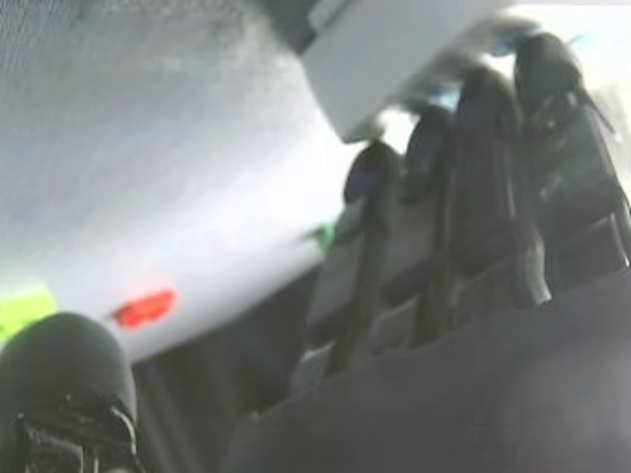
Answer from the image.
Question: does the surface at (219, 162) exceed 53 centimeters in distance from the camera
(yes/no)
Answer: no

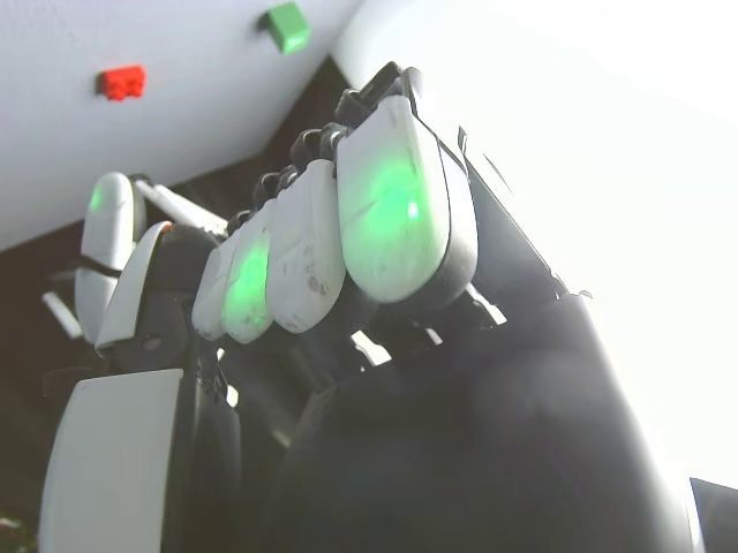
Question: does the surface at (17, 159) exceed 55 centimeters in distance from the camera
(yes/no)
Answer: no

